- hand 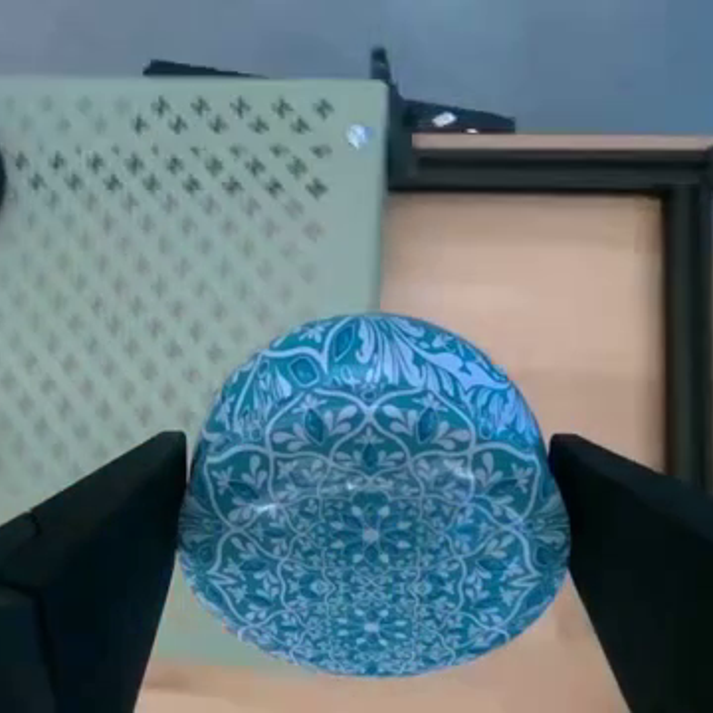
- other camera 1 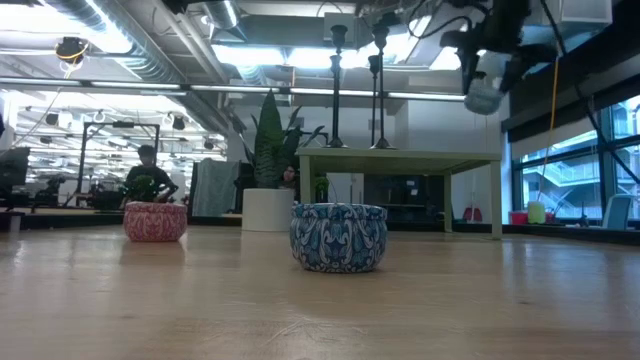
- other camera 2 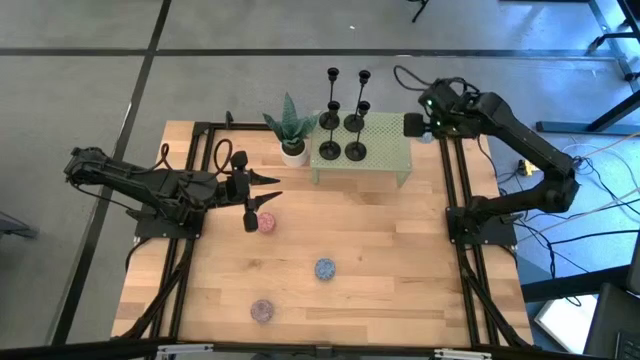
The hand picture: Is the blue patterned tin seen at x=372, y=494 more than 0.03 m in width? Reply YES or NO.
YES

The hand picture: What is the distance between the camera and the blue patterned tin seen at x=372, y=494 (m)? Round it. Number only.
0.09

